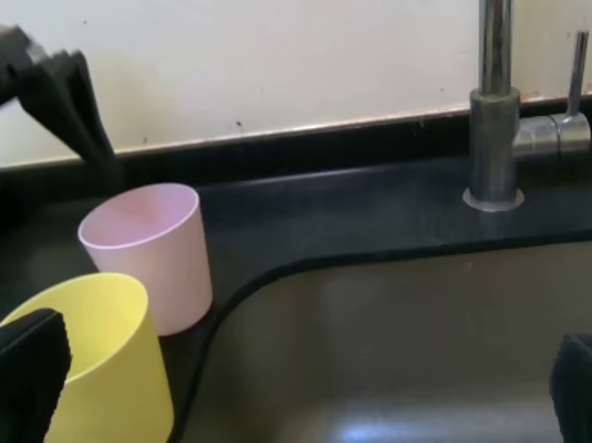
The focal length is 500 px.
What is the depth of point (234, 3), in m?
0.455
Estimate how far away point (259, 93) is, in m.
0.491
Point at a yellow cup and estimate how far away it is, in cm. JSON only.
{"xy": [117, 402], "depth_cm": 22.2}
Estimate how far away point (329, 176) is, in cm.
50.2
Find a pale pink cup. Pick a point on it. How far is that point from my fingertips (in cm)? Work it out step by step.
Where the fingertips would meet: at (311, 350), depth ≈ 9.7 cm
Pale pink cup: at (161, 246), depth ≈ 30.8 cm
Ahead = object depth - fingertip depth = 30.8 - 9.7 = 21.1 cm
Right of the fingertips ≈ -9.1 cm
Down from the fingertips ≈ 1.1 cm
Distance = √(ahead² + right² + down²) = √(21.1² + (-9.1)² + 1.1²) = 23.0 cm
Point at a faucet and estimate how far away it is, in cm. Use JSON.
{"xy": [511, 139], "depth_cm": 38.5}
